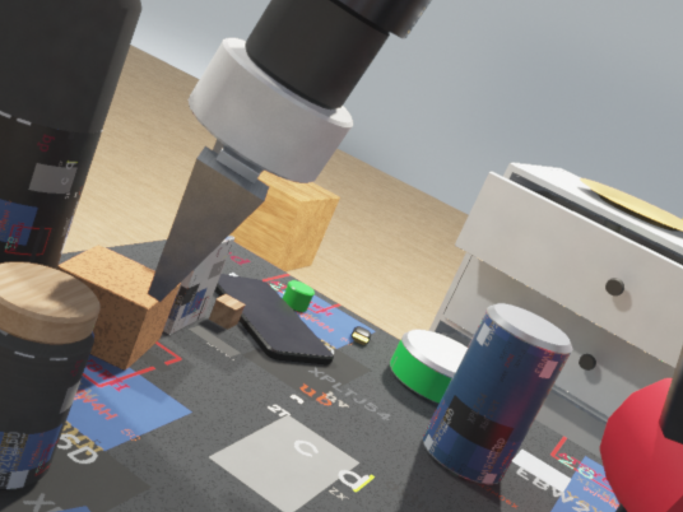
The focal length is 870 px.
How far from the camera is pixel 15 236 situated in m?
0.512

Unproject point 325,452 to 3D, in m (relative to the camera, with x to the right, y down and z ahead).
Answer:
(-0.011, 0.136, 0.602)

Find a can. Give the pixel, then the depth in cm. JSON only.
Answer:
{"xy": [426, 363], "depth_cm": 74.5}

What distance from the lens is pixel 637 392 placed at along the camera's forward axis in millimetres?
564

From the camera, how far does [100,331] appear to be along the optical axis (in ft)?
1.922

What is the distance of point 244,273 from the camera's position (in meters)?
0.861

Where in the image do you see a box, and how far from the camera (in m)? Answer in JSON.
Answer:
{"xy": [121, 305], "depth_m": 0.579}

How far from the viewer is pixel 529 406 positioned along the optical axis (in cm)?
63.1

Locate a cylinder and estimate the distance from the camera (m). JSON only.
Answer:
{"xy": [298, 296], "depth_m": 0.817}

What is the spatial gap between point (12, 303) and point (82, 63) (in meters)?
0.160

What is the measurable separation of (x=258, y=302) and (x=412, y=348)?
143mm

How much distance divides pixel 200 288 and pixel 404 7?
337 millimetres

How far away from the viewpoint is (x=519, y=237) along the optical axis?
4.689 feet

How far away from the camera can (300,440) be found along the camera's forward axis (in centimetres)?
60.4

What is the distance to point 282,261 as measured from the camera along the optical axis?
2.891 meters

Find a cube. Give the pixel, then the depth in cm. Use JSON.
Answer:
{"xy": [226, 311], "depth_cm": 71.9}

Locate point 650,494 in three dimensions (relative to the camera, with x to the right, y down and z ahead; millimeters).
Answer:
(168, 131, 491)
